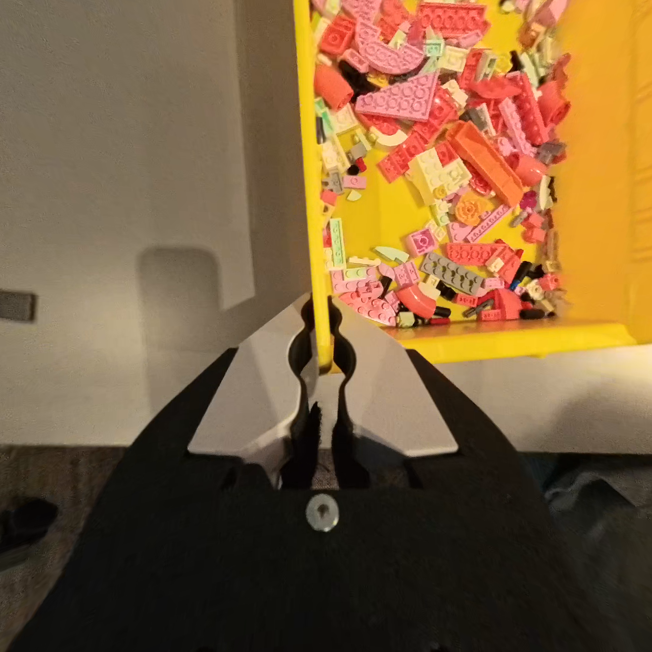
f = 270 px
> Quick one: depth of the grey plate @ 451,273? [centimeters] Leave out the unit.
19.9
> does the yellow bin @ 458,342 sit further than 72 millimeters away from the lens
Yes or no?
Yes.
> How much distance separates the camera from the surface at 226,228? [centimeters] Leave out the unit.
18.8
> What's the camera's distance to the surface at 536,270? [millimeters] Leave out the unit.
210
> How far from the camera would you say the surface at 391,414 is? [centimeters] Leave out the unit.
7.3
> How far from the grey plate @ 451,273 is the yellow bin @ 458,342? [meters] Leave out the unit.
0.064
